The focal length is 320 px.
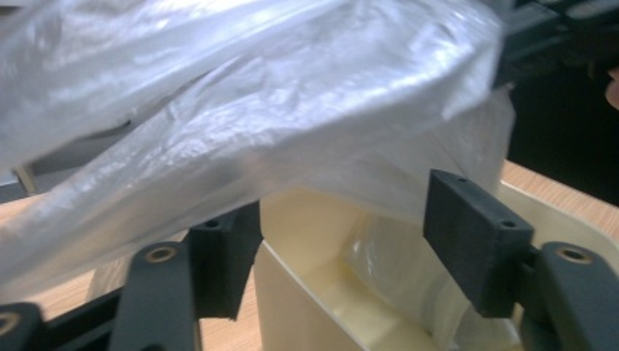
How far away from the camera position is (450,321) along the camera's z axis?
0.863 ft

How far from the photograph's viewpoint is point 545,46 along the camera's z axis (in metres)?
0.125

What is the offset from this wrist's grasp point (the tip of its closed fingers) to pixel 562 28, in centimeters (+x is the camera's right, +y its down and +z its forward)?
(9.2, -6.7, 1.4)

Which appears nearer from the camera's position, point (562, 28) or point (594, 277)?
point (594, 277)

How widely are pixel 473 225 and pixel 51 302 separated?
1.092ft

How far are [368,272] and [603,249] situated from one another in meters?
0.184

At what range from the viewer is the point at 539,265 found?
61 millimetres

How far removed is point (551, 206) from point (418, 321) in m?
0.156

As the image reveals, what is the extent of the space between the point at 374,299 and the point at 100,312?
0.288 meters

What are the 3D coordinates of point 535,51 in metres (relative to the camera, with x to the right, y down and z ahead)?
(0.089, -0.049, 0.125)

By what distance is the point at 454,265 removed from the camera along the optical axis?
8.1 cm

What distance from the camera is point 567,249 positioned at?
0.206 feet

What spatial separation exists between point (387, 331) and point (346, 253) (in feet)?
0.265

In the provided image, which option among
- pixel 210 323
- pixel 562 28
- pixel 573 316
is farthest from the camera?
pixel 210 323

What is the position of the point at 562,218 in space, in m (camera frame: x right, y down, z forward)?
(0.155, 0.027, 0.193)

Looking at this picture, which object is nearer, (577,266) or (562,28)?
(577,266)

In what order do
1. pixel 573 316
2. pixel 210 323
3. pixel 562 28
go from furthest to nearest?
pixel 210 323 > pixel 562 28 > pixel 573 316

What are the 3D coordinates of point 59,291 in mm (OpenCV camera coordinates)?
(-218, 101, 273)

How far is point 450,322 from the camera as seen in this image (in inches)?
10.36

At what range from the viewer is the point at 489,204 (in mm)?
77

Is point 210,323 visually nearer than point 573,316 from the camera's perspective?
No

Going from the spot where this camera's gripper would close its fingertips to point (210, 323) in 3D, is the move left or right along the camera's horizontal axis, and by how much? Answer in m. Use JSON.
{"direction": "left", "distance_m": 0.092}

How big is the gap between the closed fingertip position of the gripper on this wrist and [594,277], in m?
0.071

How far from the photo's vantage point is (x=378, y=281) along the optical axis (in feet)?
1.016

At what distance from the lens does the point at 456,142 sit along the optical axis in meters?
0.155
